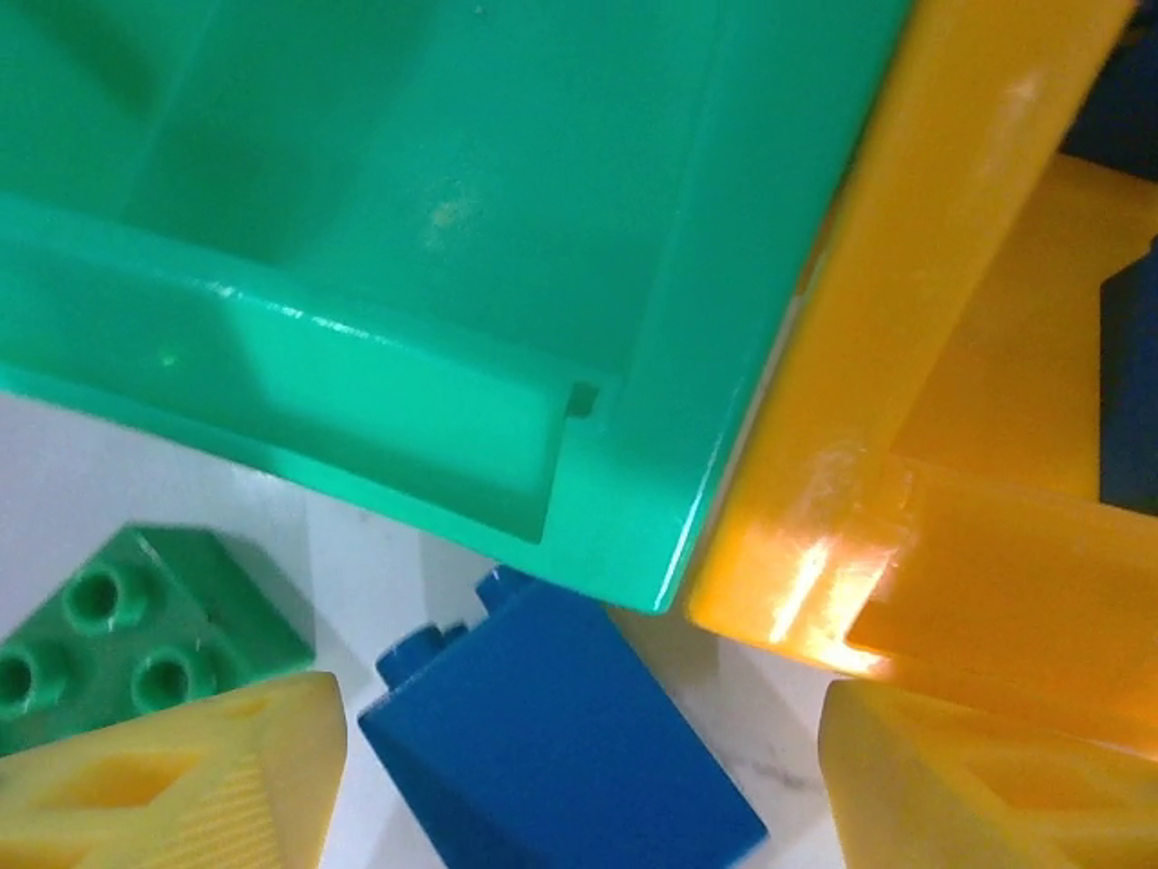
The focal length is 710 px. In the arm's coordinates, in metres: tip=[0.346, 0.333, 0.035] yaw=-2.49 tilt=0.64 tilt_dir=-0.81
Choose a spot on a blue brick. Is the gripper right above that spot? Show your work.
Blue brick: at (532, 743)
Going straight down, the gripper lands at: (583, 715)
Error right in the picture ~ -0.005 m
Error up in the picture ~ -0.001 m
Picture right, in the arm's axes = (cos(yaw), sin(yaw)) = (cos(-2.49), sin(-2.49)) = (-0.795, -0.606)
Picture up, in the arm's axes = (-sin(yaw), cos(yaw)) = (0.606, -0.795)
Move = error right * picture right + error up * picture up = -0.005 * (-0.795, -0.606) + (-0.001) * (0.606, -0.795) = (0.003, 0.004) m
New position = tip + move = (0.346, 0.333) + (0.003, 0.004) = (0.349, 0.337) m
Length of the move = sqrt(0.003**2 + 0.004**2) = 0.005 m
Lined up (within 0.02 m)? 0.005 < 0.02, so yes
